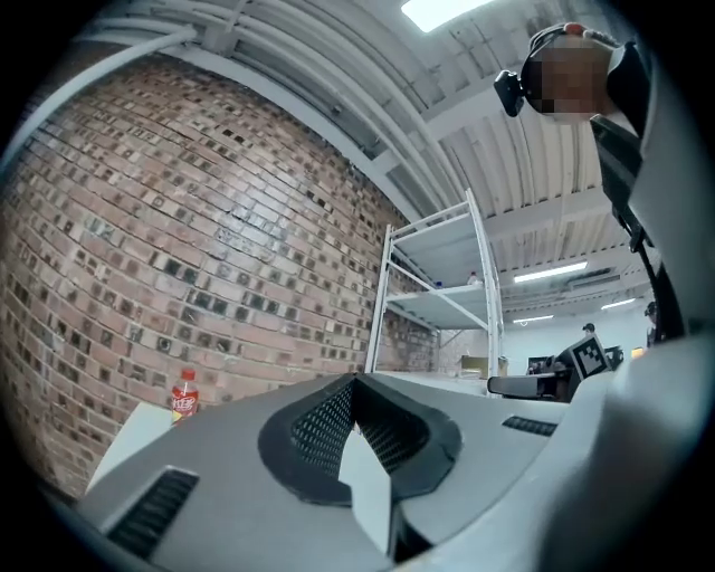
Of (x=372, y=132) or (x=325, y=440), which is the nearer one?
(x=325, y=440)

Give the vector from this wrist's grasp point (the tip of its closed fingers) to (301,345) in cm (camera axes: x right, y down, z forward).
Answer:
(-24.8, 20.4, 55.9)

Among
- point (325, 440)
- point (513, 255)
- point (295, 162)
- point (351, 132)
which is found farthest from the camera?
point (513, 255)

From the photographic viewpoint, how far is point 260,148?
2.105 ft

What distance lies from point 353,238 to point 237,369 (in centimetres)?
86.5

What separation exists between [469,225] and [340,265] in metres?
0.779

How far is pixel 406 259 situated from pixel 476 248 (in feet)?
1.702

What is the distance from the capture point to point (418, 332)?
1.356 meters

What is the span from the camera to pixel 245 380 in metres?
0.492

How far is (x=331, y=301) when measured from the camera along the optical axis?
814mm

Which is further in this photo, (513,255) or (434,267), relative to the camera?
(513,255)

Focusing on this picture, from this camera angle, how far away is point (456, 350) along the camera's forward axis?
2.031 m

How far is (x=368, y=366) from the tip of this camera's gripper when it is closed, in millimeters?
822

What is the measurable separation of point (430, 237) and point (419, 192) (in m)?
1.206

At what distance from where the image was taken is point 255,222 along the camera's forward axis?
611 mm

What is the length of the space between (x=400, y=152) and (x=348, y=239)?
3.047 ft

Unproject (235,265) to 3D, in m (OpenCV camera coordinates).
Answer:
(-0.453, -0.072, 0.541)

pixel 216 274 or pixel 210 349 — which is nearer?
pixel 210 349

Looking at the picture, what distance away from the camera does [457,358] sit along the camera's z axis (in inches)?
79.90

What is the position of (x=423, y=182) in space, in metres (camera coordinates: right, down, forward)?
(0.603, -0.937, 1.349)

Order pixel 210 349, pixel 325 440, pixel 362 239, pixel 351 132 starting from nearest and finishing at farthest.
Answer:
pixel 325 440 < pixel 210 349 < pixel 362 239 < pixel 351 132

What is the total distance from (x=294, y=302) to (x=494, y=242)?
3103 mm

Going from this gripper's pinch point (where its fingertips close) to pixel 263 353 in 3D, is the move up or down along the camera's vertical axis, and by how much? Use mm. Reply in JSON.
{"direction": "down", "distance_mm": 205}

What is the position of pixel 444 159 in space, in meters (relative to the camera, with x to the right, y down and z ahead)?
(0.691, -1.012, 1.085)

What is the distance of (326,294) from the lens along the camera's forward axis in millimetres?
801

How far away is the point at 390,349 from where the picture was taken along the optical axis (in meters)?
1.071

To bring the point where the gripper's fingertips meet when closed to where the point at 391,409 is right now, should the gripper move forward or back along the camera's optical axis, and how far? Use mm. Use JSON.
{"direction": "back", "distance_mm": 41}
